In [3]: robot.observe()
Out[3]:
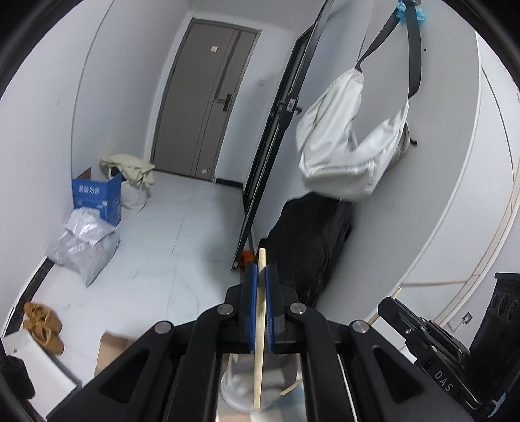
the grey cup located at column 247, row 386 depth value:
23 centimeters.
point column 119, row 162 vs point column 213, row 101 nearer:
Point column 119, row 162.
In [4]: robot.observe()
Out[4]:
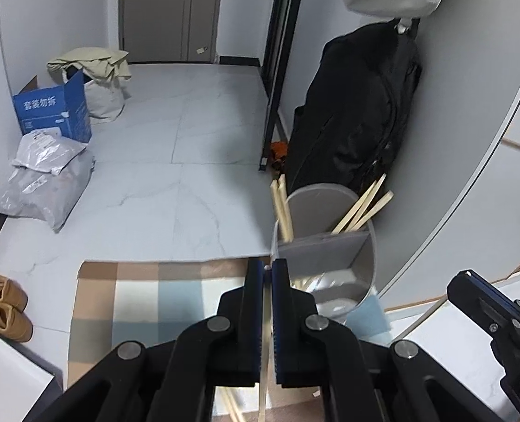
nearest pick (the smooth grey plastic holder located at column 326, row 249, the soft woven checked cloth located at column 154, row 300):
The smooth grey plastic holder.
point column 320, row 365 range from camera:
6 centimeters.
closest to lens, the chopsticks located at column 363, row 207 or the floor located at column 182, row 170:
The chopsticks.
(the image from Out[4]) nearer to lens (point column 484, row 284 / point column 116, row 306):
Point column 484, row 284.
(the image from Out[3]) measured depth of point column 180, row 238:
128 centimeters.
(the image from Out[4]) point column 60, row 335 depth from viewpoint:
60 centimeters.
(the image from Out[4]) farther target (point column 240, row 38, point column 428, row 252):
Point column 240, row 38.
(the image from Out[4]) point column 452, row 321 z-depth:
81 centimeters.
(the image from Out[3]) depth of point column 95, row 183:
83 centimeters.
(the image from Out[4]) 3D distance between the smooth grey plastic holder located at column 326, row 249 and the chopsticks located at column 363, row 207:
6 centimeters.
